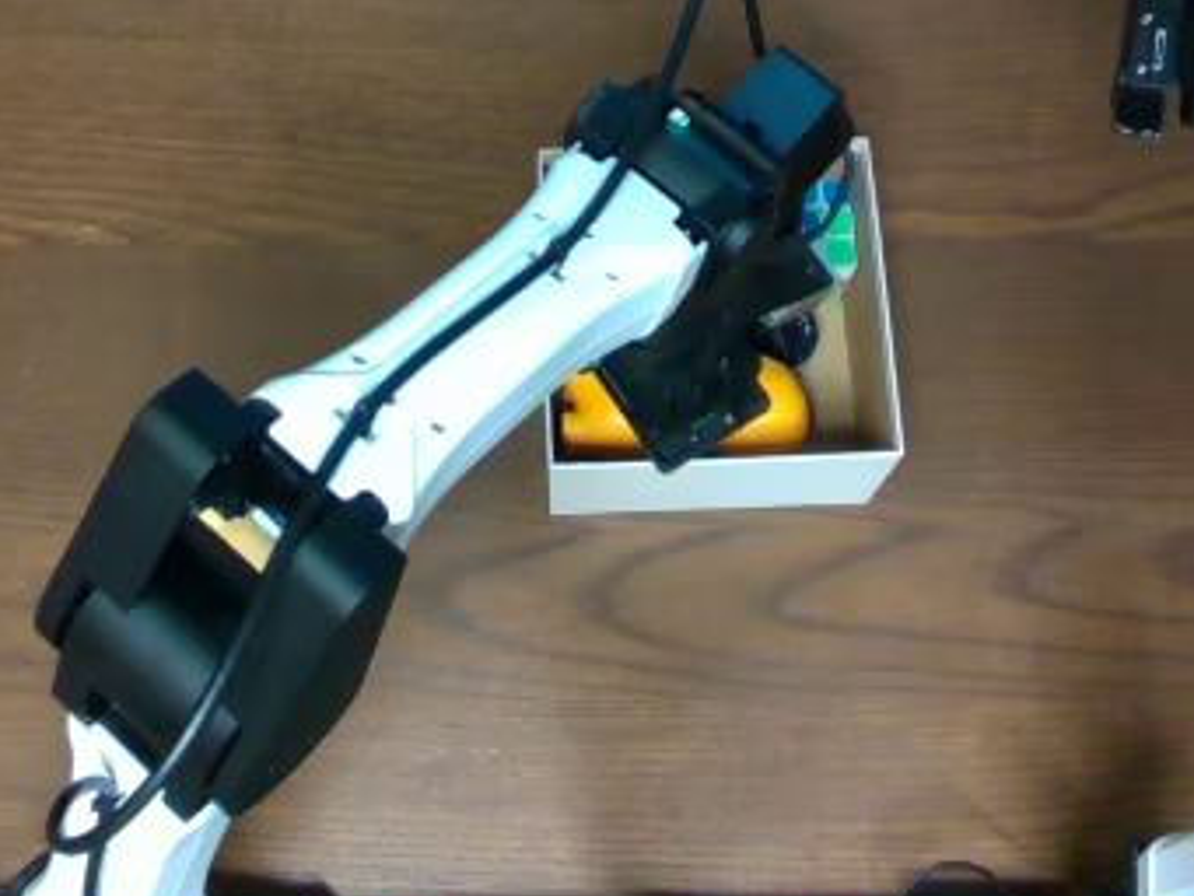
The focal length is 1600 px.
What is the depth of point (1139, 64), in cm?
66.4
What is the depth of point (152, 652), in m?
0.499
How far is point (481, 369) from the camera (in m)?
0.514
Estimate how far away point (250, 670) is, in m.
0.476
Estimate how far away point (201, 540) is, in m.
0.525
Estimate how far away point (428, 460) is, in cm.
49.1
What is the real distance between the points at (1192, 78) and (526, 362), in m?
0.316
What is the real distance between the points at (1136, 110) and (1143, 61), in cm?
2.0
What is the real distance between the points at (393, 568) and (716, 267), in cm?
20.8
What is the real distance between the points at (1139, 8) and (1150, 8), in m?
0.004
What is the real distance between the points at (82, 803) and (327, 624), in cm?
17.8
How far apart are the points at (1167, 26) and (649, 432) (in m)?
0.284
